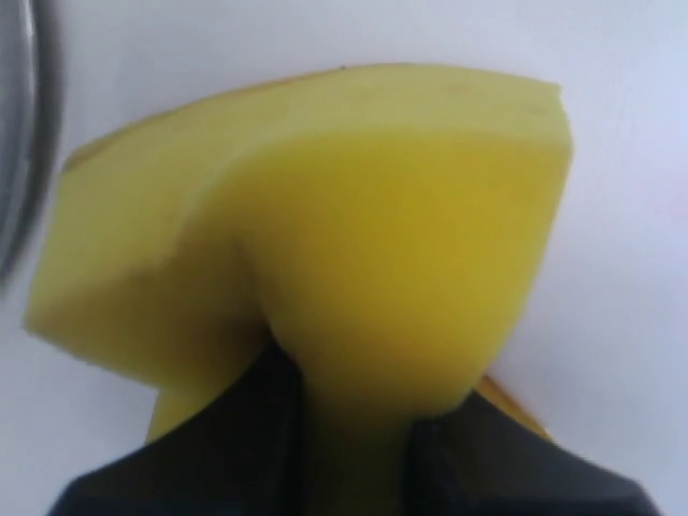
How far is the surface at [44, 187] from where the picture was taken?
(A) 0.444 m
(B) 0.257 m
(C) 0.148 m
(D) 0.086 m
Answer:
(C)
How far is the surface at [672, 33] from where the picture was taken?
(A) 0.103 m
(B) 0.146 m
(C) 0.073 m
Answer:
(A)
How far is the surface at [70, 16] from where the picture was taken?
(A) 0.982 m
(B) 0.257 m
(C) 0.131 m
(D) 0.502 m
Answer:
(C)
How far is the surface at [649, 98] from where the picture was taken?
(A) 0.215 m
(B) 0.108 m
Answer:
(B)
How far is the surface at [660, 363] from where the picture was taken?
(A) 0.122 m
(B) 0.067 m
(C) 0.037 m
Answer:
(A)
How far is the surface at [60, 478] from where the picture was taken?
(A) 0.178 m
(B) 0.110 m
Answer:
(A)
